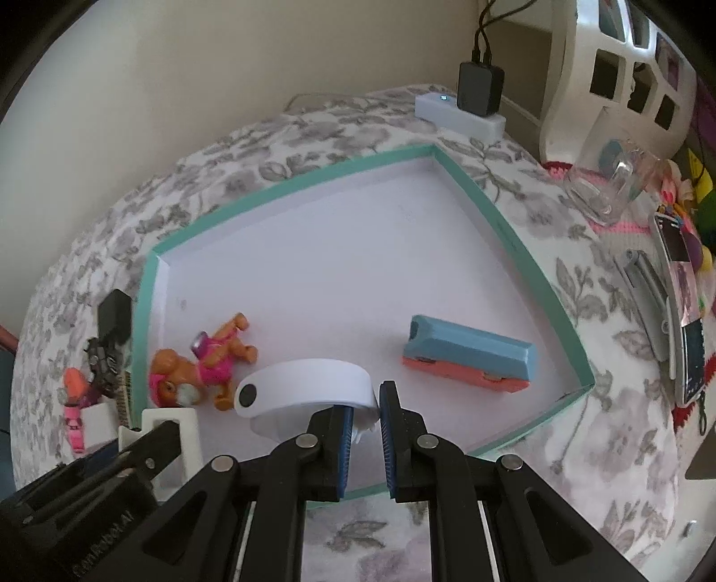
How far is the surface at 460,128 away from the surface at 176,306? 14.4in.
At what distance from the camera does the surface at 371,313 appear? 7.1in.
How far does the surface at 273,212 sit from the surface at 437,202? 5.7in.
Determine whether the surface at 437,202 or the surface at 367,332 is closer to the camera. The surface at 367,332.
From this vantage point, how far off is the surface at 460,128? 10.4in.
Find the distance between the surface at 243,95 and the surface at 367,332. 18.7in.
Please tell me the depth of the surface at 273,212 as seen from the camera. 9.0in.
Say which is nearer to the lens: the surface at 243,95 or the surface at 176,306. The surface at 176,306.
